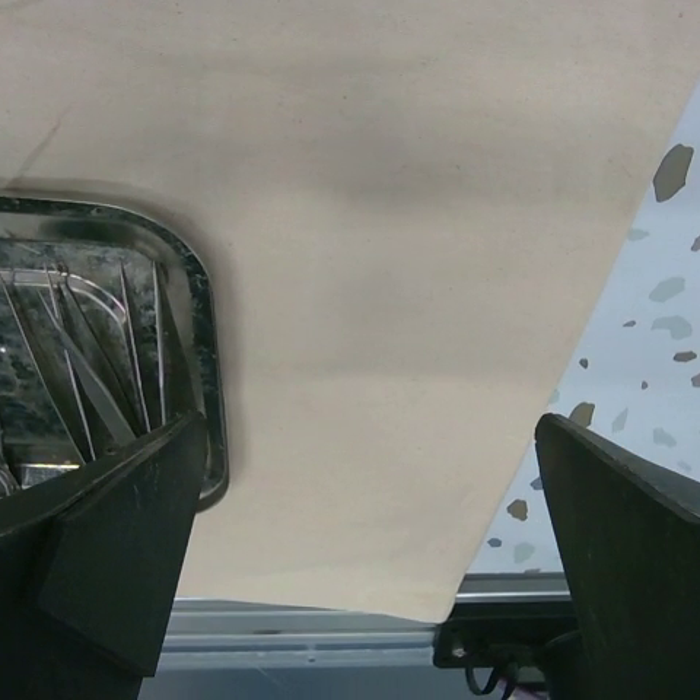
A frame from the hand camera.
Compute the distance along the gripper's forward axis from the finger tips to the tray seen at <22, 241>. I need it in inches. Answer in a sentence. Only counting the approach direction, the tray seen at <22, 241> is forward of the fingertip plane by 3.1 in.
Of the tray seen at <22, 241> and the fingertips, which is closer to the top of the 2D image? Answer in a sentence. The tray seen at <22, 241> is closer to the top edge than the fingertips.
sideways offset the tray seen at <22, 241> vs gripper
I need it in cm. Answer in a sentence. In the left-right direction, the tray seen at <22, 241> is displaced from the claw by 12.4 cm to the left.
